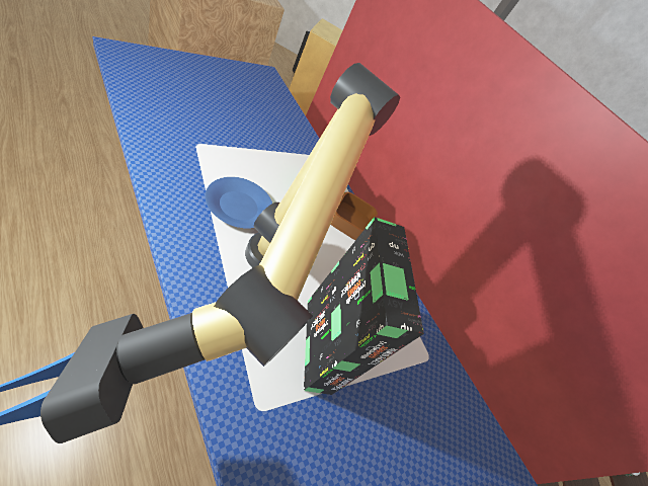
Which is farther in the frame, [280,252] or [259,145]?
[259,145]

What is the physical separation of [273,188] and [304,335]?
0.418 metres

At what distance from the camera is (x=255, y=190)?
2.953 feet

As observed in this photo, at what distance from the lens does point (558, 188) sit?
85.0 cm

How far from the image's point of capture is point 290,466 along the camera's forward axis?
57.6cm

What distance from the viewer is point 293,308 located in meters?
0.374

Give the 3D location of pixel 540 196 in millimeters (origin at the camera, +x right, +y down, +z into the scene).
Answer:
(546, -116, 886)

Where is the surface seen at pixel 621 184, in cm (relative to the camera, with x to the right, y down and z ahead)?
(63.9, -12.5, 75.3)

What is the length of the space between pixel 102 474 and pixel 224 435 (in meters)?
0.715

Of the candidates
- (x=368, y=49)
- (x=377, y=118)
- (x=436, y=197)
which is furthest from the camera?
(x=368, y=49)

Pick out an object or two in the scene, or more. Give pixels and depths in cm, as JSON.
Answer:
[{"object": "plate", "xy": [236, 200], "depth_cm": 86.5}, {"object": "box", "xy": [361, 310], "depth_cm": 52.4}, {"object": "tray", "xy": [353, 214], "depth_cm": 102.3}]

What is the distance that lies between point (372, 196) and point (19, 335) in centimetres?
126.5

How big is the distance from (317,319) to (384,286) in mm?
243

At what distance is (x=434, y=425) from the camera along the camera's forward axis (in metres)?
0.727

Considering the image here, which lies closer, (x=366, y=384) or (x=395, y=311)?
(x=395, y=311)

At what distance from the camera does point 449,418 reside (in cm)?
75.1

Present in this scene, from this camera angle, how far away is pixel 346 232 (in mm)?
954

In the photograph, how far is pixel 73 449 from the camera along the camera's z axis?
3.259ft
